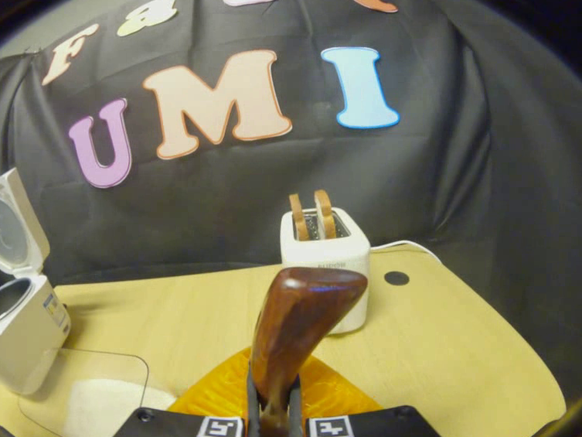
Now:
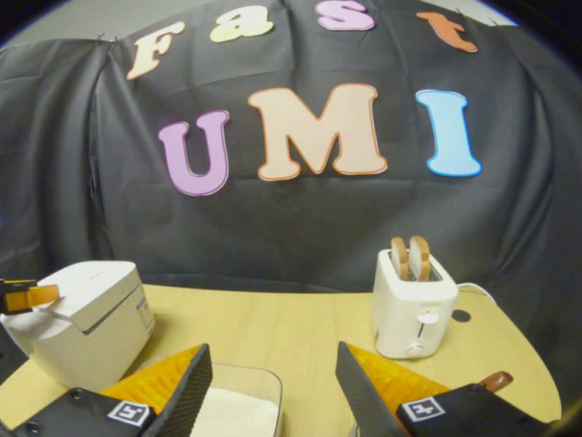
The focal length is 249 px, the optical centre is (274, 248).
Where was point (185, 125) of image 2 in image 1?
[90, 119]
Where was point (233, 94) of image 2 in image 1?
[132, 81]
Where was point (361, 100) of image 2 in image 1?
[259, 65]
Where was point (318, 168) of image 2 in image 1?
[217, 139]
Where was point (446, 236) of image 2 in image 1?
[367, 191]
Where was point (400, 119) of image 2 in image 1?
[305, 79]
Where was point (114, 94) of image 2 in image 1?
[30, 102]
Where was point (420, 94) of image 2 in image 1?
[325, 53]
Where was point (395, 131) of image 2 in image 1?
[300, 91]
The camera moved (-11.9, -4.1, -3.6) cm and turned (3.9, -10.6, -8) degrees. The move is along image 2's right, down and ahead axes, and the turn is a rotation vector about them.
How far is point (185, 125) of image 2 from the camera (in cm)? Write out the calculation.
In image 1: (90, 119)
Lens distortion: too large to triangulate
Depth by eye ≈ 67.9 cm
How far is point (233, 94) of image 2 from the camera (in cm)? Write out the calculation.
In image 1: (132, 81)
Lens distortion: too large to triangulate
Depth by eye ≈ 62.8 cm
